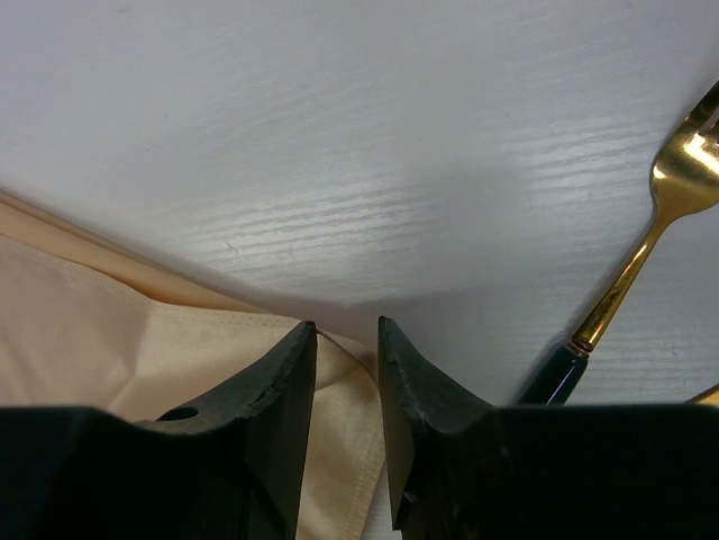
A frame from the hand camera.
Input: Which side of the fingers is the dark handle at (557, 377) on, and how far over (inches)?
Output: 2.8 inches to the right.
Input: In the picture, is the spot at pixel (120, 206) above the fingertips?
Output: Yes.
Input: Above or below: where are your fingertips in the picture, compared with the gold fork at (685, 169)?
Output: Below.
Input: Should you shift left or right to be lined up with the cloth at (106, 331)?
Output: Left.
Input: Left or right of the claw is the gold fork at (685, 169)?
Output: Right.
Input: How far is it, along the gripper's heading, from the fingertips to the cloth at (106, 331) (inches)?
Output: 1.0 inches.
